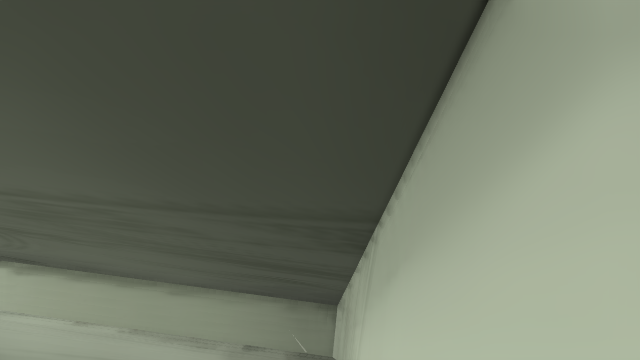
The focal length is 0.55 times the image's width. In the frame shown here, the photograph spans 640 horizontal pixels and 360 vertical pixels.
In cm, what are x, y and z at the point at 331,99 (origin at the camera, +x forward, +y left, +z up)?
(21.6, -0.7, 4.9)

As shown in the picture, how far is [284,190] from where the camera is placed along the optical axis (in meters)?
0.36

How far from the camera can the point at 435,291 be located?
17.0cm

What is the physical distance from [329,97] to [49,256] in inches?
45.50

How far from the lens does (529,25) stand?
0.11 meters

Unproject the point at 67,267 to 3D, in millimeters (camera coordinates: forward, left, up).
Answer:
(1221, 861, -298)

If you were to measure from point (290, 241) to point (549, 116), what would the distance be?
18.26 inches

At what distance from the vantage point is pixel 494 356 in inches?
4.20

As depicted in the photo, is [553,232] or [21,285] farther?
[21,285]

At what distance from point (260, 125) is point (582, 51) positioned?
199mm

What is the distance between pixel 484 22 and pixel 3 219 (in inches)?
32.47

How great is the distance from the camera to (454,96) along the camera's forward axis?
0.18 metres

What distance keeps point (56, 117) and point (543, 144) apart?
0.33 m

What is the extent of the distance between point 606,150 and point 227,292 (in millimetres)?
1301

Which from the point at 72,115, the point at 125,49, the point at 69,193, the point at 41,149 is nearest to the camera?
the point at 125,49

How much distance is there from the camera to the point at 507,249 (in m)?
0.11

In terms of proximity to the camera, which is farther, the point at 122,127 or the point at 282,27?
the point at 122,127

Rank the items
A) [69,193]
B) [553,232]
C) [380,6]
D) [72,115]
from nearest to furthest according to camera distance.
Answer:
[553,232], [380,6], [72,115], [69,193]

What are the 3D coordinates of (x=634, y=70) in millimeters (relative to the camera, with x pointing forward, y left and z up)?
(67, -59, 20)

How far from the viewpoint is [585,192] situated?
7.6cm

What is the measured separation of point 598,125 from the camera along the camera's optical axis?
74 mm

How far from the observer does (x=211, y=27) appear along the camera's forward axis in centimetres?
17.7

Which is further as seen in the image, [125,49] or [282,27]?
[125,49]
